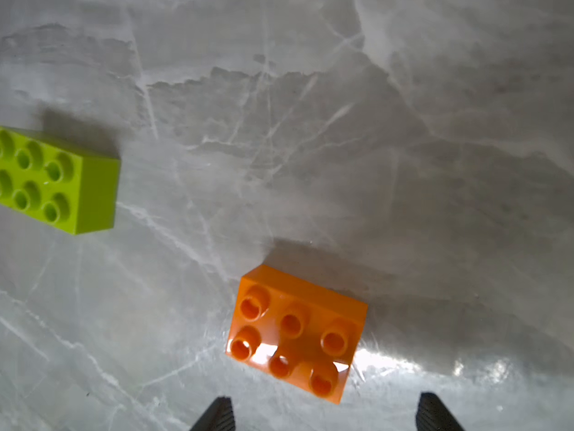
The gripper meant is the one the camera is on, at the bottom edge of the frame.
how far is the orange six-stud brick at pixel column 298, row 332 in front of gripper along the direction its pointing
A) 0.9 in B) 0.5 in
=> A
